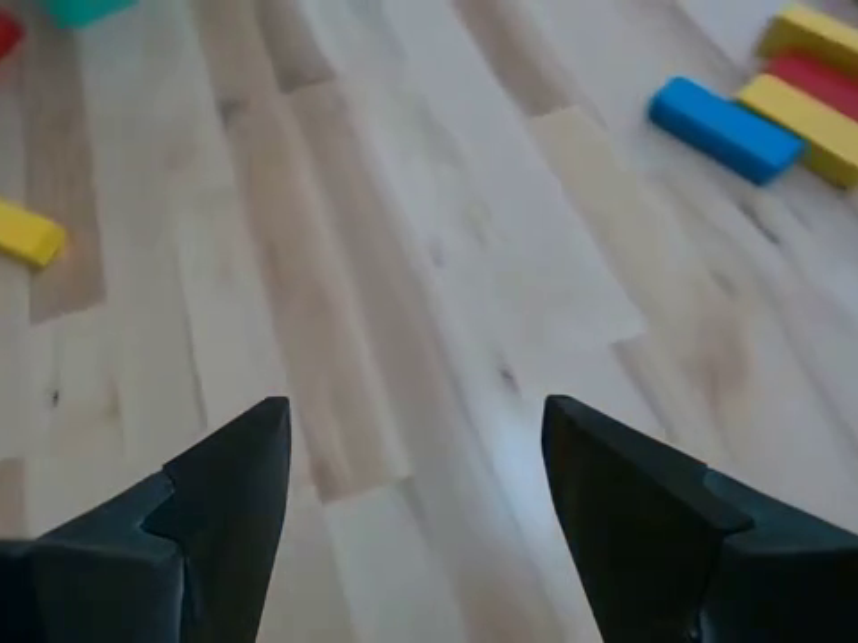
(1) Based on this camera view, which vertical direction (up or down) moves the gripper toward the red block seen at <857, 100>?
Solution: up
(2) Relative to the red block seen at <857, 100>, where is the blue block seen at <740, 140> along the camera's left/right, up/down and forward/back axes? I need it in cm.
Solution: 6.4 cm left, 2.2 cm down, 0.3 cm back
